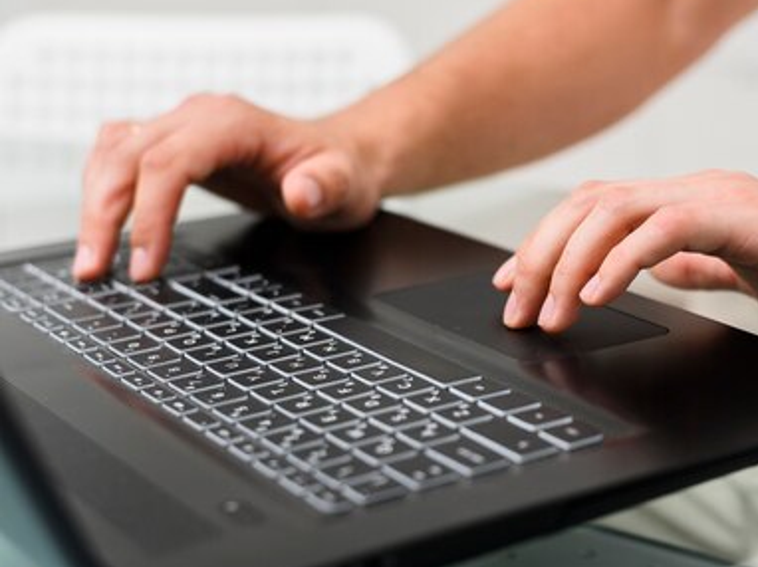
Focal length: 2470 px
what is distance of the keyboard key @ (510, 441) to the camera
approx. 841 millimetres
